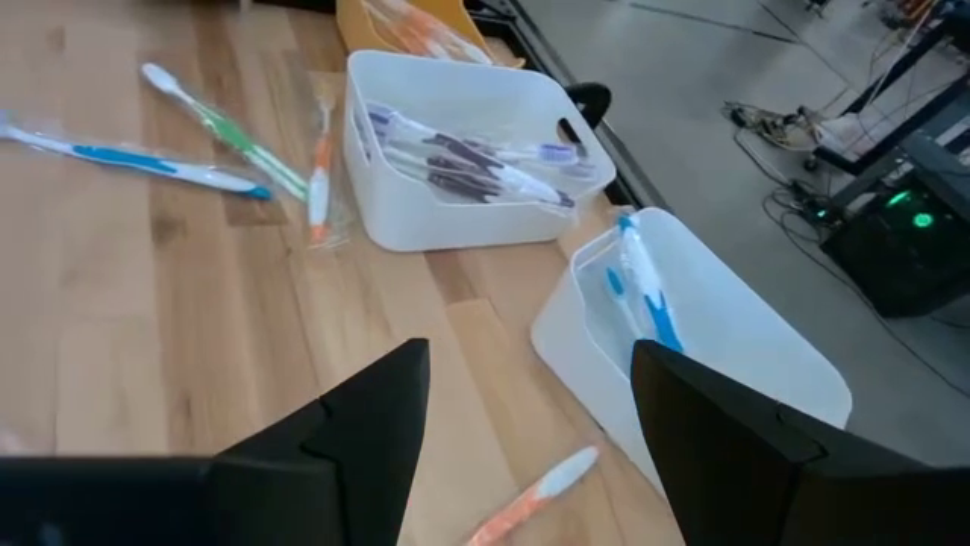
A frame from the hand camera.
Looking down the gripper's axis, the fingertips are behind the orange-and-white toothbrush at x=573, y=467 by 15.7cm.
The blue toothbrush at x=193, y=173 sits 32.6cm from the gripper's fingertips.
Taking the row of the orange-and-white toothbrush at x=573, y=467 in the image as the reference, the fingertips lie above it.
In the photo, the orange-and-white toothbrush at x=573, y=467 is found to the right of the gripper.
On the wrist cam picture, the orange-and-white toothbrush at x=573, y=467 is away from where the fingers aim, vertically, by 17.1cm down.
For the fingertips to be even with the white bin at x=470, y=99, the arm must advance 35.9cm.
